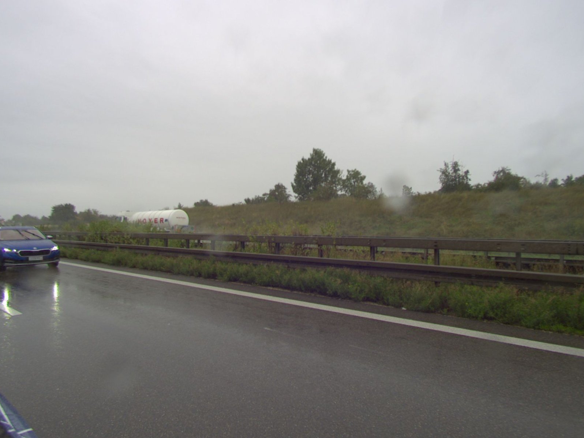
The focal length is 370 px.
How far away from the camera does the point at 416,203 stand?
125 ft

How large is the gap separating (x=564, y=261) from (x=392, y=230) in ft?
85.6

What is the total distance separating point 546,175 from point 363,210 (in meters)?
30.0

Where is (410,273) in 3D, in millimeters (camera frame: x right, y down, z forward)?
(2177, 977, 6741)

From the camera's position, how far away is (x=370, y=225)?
120ft

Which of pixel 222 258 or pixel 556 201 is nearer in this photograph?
pixel 222 258

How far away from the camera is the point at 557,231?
2550 centimetres

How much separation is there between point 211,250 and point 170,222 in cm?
2515

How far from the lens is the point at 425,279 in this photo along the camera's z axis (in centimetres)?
658

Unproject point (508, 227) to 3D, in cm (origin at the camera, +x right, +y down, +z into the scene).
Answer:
(1605, 64, 2748)

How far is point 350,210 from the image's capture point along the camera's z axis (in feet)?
137

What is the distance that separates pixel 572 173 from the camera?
107ft

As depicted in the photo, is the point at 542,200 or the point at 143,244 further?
the point at 542,200

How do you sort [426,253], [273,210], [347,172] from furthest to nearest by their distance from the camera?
[347,172]
[273,210]
[426,253]

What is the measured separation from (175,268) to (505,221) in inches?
1063

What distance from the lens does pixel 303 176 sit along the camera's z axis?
209 ft

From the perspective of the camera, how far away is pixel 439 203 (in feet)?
120

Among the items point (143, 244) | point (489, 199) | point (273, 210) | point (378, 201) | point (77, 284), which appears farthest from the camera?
point (273, 210)

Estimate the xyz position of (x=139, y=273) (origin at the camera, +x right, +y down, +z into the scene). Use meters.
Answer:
(-4.79, 1.68, 11.39)

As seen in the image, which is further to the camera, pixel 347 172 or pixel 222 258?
pixel 347 172

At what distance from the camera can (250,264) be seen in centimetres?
945

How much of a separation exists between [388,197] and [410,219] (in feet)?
27.3

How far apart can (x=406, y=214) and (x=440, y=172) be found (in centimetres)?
3302
